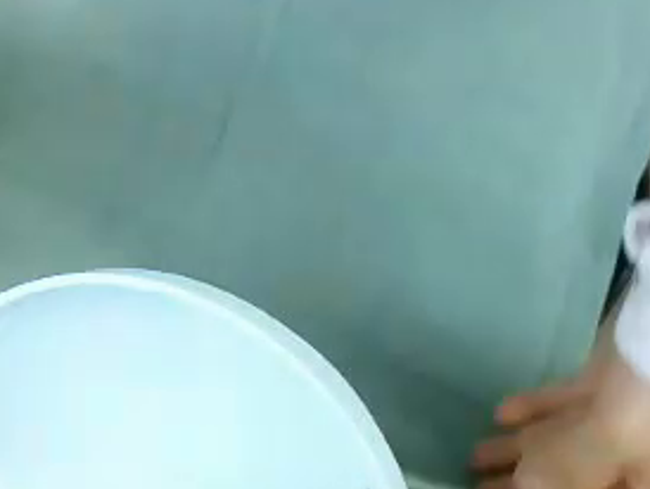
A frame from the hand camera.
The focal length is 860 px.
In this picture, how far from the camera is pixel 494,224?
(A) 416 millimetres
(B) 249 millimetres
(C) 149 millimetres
(A)
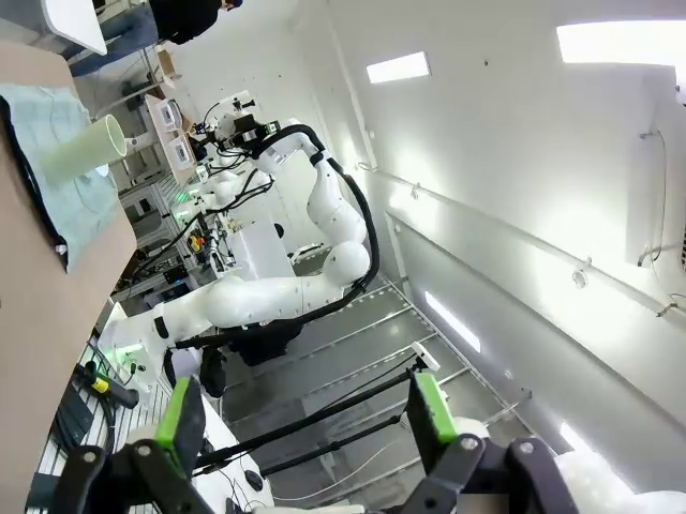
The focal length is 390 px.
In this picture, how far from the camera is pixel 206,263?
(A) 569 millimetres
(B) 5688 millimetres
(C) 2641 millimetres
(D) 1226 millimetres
(C)
